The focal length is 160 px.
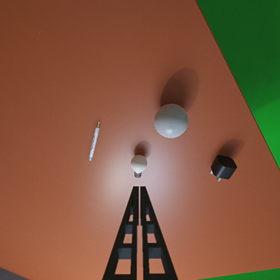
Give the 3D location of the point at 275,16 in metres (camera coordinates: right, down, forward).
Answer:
(0.659, -0.595, 0.794)

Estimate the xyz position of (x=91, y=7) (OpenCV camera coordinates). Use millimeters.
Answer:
(-69, -189, 239)

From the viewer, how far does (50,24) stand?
256mm

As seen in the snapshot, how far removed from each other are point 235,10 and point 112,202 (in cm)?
103.0

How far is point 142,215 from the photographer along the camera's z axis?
123 mm

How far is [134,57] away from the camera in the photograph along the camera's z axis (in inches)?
10.48

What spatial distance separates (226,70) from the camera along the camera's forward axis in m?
0.26

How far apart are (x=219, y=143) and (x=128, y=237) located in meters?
0.47

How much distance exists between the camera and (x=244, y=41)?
0.86m

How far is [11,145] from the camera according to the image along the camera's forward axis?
404mm

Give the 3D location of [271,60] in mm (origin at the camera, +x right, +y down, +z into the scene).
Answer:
(719, -433, 890)

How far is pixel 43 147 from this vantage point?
39.5cm

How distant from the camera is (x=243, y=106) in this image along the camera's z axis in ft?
0.94

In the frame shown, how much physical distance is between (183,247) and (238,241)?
7.12 inches

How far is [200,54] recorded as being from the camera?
0.25 meters
